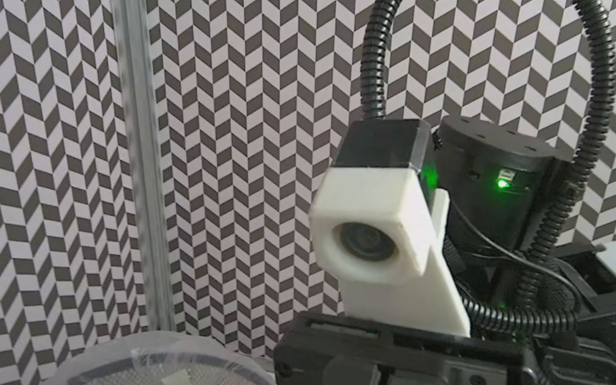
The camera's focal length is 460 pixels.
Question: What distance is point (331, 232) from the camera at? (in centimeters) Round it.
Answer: Around 15 cm.

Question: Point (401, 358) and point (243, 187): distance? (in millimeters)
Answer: roughly 546 mm

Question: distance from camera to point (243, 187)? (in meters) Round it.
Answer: Somewhere near 0.70 m.

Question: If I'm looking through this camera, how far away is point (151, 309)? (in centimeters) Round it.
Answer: About 77 cm.

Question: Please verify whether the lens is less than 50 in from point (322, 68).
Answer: yes

